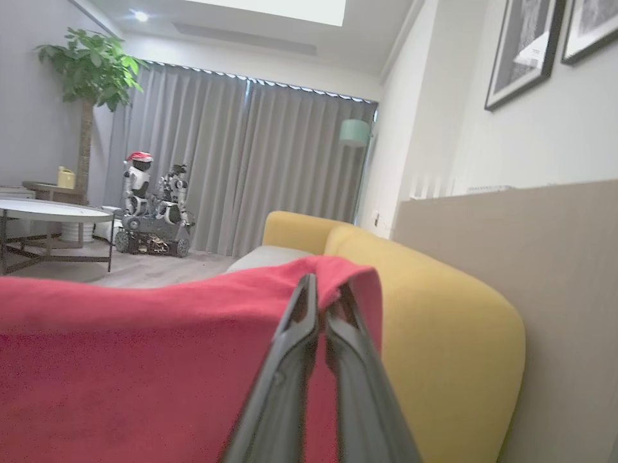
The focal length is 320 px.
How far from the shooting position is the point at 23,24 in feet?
8.399

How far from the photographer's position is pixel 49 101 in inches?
115.62

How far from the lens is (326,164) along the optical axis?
3.820 m

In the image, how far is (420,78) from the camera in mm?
1887

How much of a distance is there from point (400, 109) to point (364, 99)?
1570 millimetres

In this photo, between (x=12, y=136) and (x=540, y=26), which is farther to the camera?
(x=12, y=136)

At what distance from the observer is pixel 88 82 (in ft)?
9.963

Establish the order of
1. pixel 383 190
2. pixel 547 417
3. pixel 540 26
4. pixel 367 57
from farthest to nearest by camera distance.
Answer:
pixel 367 57 > pixel 383 190 > pixel 540 26 > pixel 547 417

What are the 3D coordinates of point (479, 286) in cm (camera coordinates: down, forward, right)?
(10.6, 59.1, 32.7)

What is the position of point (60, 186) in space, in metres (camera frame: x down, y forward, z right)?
(-0.389, 2.782, -2.140)

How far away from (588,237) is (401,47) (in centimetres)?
288.8

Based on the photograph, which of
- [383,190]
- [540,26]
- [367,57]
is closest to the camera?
[540,26]

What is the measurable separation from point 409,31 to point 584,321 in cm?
275.8

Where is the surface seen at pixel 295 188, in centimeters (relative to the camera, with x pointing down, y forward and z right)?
(-50.5, 384.2, -15.5)

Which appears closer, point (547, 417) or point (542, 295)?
point (547, 417)

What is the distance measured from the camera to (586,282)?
18.76 inches

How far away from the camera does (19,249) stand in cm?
229.5

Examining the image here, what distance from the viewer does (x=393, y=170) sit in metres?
2.165

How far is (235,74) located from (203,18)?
608 millimetres

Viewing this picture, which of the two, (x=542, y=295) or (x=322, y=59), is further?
(x=322, y=59)

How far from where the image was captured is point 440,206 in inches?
47.32

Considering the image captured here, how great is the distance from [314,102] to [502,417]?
12.384 feet

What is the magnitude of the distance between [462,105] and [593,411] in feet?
5.832
